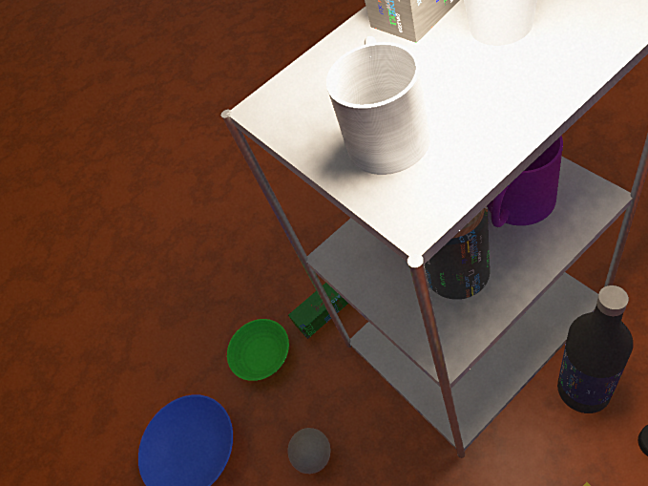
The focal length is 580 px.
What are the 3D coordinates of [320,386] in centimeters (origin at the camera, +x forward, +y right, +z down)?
(99.9, -0.6, 24.5)

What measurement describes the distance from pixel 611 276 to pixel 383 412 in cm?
41.1

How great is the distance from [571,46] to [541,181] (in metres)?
0.20

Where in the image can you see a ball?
[308,451]

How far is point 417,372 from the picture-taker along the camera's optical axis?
954 millimetres

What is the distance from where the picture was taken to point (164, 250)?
125.4cm

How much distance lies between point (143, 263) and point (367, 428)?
60.9cm

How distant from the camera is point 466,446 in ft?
2.87

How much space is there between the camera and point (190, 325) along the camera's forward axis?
1133 millimetres

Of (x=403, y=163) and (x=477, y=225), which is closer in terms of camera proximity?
(x=403, y=163)

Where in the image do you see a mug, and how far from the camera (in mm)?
[386, 123], 427 mm

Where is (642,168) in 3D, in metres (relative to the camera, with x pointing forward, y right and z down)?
(0.669, 0.370, -0.086)

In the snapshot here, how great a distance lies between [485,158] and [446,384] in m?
0.27

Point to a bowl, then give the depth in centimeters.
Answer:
[185,447], 99.6 centimeters

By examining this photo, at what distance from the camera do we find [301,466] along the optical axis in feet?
2.90

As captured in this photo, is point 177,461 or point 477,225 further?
point 177,461

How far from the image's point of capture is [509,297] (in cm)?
68.8

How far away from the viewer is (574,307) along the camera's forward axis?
94.7 centimetres

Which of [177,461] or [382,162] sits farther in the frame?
[177,461]

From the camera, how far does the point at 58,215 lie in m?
1.40
